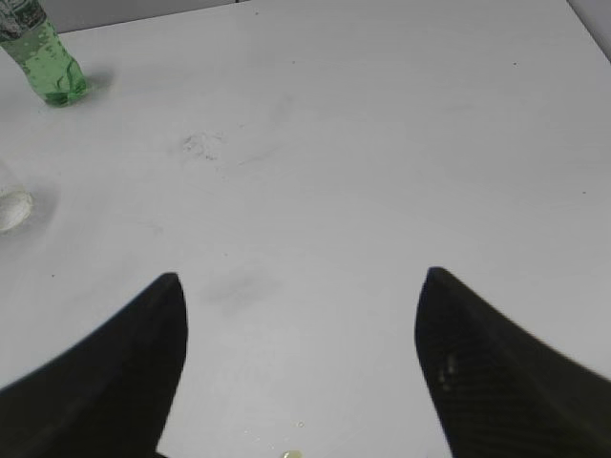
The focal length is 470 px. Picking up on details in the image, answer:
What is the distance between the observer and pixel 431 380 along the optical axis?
0.372 feet

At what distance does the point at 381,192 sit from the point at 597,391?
0.35 metres

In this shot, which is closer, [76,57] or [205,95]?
[205,95]

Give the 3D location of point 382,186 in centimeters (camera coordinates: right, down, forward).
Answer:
(6.7, -2.2, 41.8)

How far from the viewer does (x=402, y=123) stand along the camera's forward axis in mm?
460

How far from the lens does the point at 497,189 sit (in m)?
0.40

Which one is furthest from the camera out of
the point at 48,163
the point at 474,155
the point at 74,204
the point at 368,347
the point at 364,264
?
the point at 48,163

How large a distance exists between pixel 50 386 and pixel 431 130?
0.42 metres

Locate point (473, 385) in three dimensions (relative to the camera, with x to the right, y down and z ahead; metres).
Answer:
(0.032, 0.034, 0.092)

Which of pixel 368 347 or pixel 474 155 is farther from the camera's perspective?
pixel 474 155

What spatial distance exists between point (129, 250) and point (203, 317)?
10.5 centimetres

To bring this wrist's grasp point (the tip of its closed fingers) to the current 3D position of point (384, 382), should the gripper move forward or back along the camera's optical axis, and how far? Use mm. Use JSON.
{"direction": "forward", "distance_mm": 197}

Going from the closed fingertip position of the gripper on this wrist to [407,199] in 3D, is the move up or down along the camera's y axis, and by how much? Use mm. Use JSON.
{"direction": "up", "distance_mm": 36}

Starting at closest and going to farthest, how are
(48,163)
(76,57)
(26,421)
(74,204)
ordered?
(26,421)
(74,204)
(48,163)
(76,57)

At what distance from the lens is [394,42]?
1.770ft

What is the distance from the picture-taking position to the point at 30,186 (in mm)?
494

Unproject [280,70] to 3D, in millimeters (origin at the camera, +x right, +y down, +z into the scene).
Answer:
(-32, -164, 545)

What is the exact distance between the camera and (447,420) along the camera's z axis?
105 millimetres

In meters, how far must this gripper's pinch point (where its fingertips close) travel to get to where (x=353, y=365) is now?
0.23

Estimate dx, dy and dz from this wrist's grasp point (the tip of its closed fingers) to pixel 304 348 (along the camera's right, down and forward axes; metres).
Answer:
(-0.001, 0.074, 0.220)

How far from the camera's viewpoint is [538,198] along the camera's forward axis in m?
0.38

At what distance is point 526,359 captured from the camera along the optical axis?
0.264ft

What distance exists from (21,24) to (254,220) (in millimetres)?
333

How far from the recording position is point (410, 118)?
46.2 cm

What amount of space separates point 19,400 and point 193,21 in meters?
0.65

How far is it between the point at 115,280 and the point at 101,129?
21.0cm

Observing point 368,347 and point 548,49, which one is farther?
point 548,49
